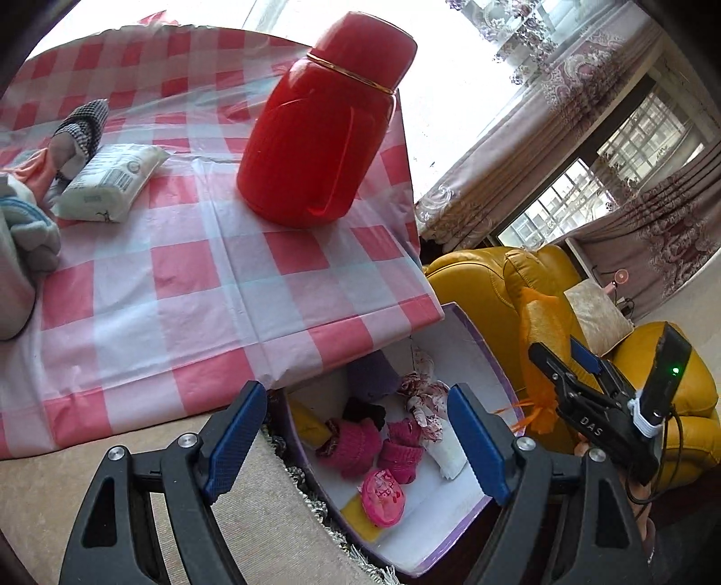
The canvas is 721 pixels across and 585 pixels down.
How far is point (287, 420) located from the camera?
0.668 feet

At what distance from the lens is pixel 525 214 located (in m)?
1.70

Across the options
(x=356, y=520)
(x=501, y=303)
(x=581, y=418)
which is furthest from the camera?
(x=501, y=303)

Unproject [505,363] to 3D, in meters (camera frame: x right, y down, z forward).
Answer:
(0.368, 0.132, 0.605)

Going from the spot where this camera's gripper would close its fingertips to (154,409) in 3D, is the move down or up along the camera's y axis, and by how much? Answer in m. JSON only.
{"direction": "down", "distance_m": 0.028}

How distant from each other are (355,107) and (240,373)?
8.70 inches

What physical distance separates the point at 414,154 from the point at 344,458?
1.14 meters

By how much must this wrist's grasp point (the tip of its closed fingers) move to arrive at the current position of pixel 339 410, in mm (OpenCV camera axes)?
(-21, 94, 212)

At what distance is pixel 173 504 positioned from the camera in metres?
0.04

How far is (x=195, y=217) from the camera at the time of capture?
224 millimetres

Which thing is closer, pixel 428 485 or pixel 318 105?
pixel 318 105

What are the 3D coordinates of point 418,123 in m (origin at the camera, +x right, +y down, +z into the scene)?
(0.217, -0.644, 0.782)

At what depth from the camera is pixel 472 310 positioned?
0.65 meters

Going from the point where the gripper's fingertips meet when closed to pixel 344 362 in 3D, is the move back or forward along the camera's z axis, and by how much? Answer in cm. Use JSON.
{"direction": "forward", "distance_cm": 10.1}

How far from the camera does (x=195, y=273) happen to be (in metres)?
0.20

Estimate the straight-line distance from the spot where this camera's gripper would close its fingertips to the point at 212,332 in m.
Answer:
0.12

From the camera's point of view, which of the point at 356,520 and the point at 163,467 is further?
the point at 356,520

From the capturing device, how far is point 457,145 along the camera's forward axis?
38.62 inches

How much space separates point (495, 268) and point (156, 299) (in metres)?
0.69

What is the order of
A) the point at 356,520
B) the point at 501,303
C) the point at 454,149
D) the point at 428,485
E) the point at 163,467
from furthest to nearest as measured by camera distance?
1. the point at 454,149
2. the point at 501,303
3. the point at 428,485
4. the point at 356,520
5. the point at 163,467

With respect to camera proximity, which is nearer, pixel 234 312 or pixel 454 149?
pixel 234 312

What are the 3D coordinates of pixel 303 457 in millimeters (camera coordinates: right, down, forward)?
(-40, 115, 192)

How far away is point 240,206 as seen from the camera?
0.847 ft

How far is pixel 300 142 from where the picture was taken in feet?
0.65

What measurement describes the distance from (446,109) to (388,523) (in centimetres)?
111.5

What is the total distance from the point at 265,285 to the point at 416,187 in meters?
1.20

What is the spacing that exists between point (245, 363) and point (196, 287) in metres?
0.07
